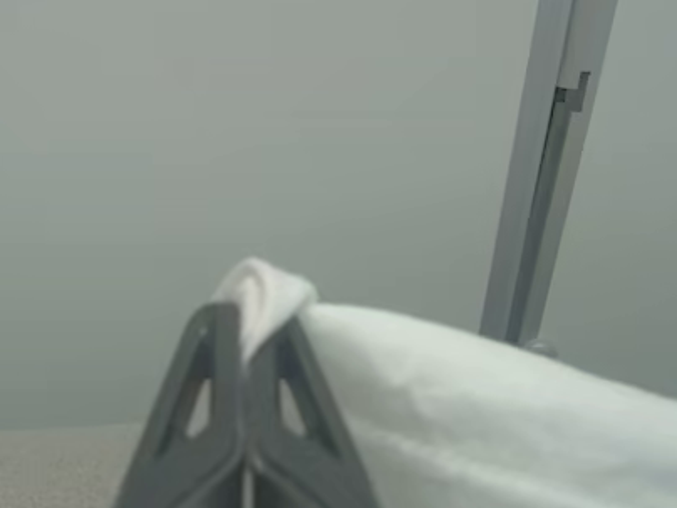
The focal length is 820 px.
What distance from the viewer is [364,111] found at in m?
0.685

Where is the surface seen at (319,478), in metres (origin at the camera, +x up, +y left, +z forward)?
(-0.021, 0.002, 0.075)

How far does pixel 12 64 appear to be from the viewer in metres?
0.604

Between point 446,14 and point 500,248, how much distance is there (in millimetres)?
222

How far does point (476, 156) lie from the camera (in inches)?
28.54

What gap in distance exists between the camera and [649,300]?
0.836 metres

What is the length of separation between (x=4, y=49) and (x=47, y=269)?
0.603 feet

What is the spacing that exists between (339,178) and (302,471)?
0.632 meters

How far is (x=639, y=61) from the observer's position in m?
0.729

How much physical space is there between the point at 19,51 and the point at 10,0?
3.7 cm

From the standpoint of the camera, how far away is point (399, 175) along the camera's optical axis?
0.714 metres

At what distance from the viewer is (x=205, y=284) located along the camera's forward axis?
0.709m

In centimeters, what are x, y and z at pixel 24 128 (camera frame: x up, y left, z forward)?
(9.9, 24.6, 62.5)

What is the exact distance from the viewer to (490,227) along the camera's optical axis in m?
0.756

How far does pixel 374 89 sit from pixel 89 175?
243mm

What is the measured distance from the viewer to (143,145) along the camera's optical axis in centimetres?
65.2

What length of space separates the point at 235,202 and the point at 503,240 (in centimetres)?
25.2

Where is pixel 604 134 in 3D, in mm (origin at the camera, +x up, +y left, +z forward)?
(105, -234, 752)
